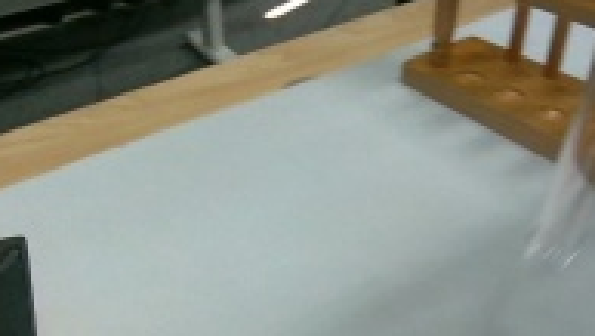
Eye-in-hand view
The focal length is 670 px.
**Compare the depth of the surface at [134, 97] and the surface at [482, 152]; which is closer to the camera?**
The surface at [482, 152], by the look of it.

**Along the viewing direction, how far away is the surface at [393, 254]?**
Its depth is about 0.316 m.

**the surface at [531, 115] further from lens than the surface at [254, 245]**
yes

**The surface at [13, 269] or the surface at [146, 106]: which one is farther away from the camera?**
The surface at [146, 106], by depth.

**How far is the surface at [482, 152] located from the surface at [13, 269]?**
About 0.336 m, straight-line.

